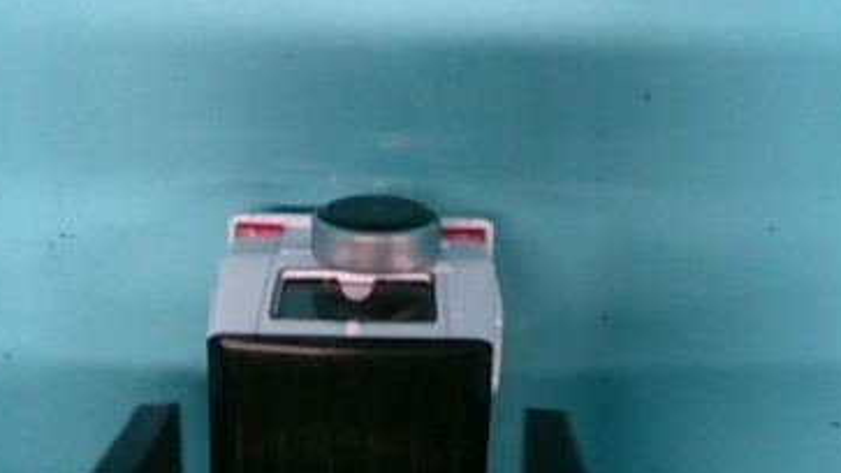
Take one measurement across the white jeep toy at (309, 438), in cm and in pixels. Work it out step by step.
True size ≈ 4.3 cm
Edge pixels: (211, 438), (490, 438)
Apparent size = 490 − 211 = 279 px
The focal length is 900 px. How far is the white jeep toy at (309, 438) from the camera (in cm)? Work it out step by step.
Depth = focal length × true size / apparent size = 900 × 4.3 / 279 = 13.9 cm
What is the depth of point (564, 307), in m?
0.192
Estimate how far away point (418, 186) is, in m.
0.185
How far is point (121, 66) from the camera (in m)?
0.177
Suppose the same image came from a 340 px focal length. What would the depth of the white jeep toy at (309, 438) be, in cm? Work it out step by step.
Depth = focal length × true size / apparent size = 340 × 4.3 / 279 = 5.2 cm
